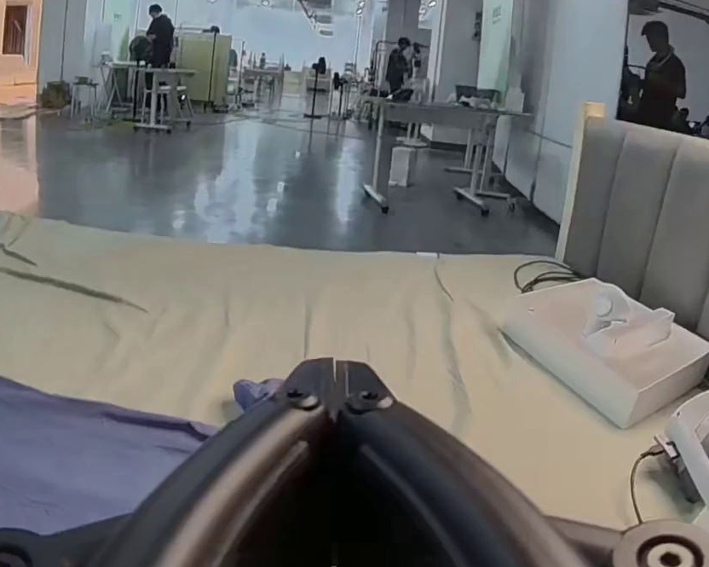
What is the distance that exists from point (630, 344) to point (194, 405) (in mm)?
585

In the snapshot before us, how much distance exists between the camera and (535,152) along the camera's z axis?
3556 millimetres

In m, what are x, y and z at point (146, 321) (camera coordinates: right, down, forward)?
(-0.313, 0.069, 0.702)

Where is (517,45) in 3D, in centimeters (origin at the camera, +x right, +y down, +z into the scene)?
(141.9, -193.4, 360.4)

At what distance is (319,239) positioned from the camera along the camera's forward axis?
2651mm

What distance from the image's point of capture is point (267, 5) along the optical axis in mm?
6190

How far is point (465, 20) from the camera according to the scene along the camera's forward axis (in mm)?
5215

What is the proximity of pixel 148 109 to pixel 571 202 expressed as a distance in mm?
5536

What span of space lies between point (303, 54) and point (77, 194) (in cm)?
470.7

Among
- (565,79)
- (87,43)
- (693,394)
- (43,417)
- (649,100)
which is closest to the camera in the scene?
(43,417)

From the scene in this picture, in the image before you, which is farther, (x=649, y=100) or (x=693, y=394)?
(x=649, y=100)

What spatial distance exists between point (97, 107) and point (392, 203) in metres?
4.620

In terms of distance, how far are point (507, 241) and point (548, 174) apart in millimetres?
805

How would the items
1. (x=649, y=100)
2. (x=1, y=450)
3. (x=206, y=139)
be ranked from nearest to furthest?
(x=1, y=450), (x=649, y=100), (x=206, y=139)

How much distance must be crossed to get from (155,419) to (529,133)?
3.803 metres

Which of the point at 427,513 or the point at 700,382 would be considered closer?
the point at 427,513

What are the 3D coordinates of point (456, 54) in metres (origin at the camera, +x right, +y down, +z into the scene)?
(1.289, -2.743, 5.384)

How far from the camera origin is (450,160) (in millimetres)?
5232

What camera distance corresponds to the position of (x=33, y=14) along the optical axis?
18.240 feet

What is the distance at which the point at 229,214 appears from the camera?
289.1 cm

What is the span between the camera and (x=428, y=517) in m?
0.072

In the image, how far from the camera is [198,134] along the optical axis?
16.837ft

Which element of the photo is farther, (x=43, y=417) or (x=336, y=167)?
(x=336, y=167)
